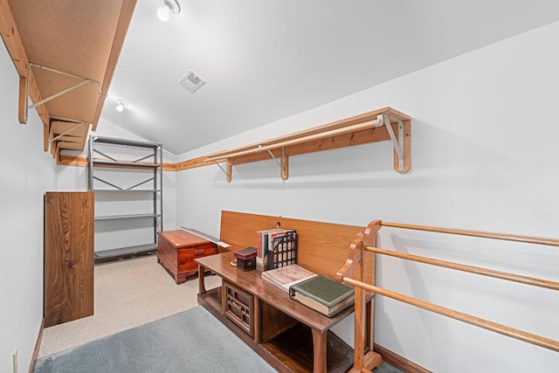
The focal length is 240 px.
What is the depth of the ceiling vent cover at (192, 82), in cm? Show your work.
Endpoints: (184, 75), (199, 88)
Actual span ≈ 20.3 cm
Apparent span = √((199 - 184)² + (88 - 75)²) = 20 px
Depth = focal length × actual span / apparent span = 240 × 20.3 / 20 = 243.6 cm
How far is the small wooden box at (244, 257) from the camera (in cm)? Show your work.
Endpoints: (245, 248), (245, 271)
Actual span ≈ 19.5 cm
Apparent span = 271 - 248 = 23 px
Depth = focal length × actual span / apparent span = 240 × 19.5 / 23 = 203.5 cm
